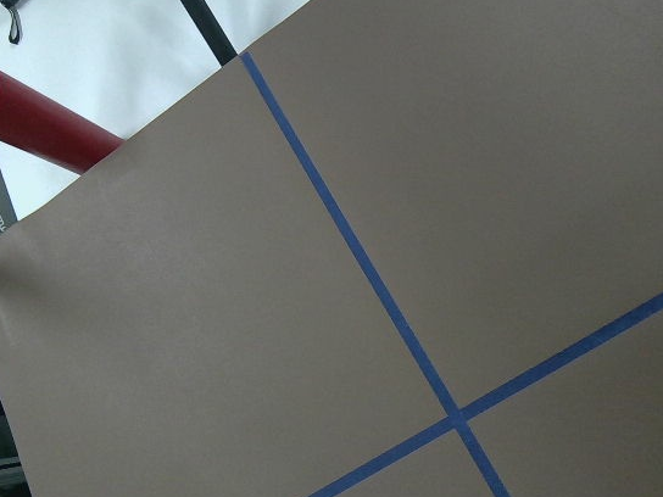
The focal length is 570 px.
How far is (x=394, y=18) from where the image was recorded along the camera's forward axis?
0.52 metres

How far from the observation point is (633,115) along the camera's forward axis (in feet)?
1.43

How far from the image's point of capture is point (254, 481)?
1.565 ft

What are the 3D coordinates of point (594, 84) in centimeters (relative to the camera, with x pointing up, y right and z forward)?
(13.0, 20.8, 44.9)

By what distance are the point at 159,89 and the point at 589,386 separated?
59.5 cm

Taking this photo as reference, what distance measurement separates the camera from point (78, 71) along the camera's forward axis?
78.0 cm

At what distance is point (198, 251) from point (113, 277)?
0.319 feet

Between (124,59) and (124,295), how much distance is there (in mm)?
359

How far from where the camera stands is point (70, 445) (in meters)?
0.55

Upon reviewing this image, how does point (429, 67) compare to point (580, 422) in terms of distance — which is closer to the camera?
point (580, 422)

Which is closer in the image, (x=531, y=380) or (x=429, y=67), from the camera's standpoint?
(x=531, y=380)

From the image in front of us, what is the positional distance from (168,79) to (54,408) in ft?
1.34

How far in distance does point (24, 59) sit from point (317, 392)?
679mm

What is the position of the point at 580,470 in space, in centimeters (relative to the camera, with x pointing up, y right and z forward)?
(-15.9, 17.8, 39.6)

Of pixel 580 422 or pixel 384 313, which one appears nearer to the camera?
pixel 580 422

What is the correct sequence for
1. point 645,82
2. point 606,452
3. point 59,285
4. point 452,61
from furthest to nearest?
point 59,285 > point 452,61 > point 645,82 > point 606,452

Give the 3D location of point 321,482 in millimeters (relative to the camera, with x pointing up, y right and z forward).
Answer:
(-191, -8, 457)

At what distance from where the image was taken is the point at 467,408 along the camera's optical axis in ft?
1.41

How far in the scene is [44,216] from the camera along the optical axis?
61.7 centimetres

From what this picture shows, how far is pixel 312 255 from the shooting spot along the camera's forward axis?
1.644 ft

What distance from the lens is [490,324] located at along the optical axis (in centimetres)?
43.8

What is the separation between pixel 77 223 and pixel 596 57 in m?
0.52

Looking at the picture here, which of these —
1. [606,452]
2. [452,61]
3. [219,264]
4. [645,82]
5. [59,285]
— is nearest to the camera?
[606,452]
